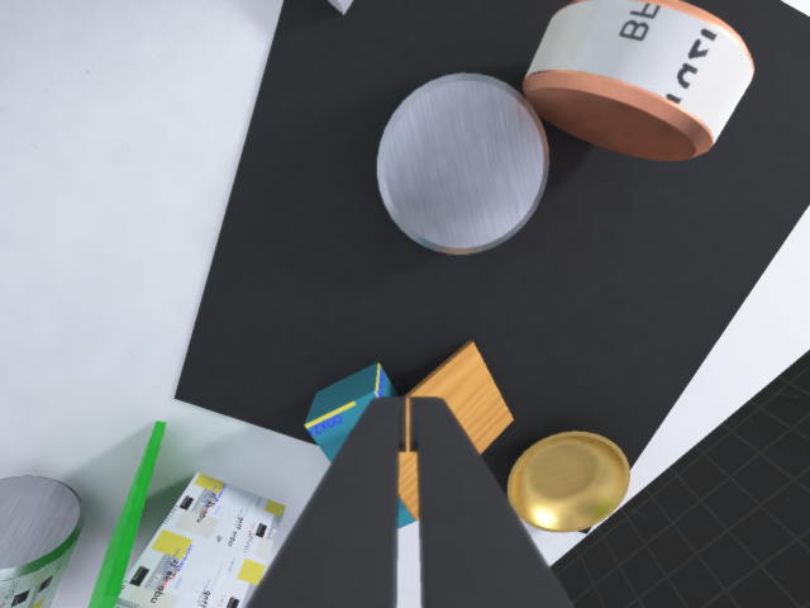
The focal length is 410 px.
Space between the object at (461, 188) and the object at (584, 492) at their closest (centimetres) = 13
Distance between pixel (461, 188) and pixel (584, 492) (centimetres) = 24
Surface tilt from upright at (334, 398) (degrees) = 0
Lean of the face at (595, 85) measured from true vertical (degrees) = 34
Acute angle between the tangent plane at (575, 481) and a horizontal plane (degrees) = 0
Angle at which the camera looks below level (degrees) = 73
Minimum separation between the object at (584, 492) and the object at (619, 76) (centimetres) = 17
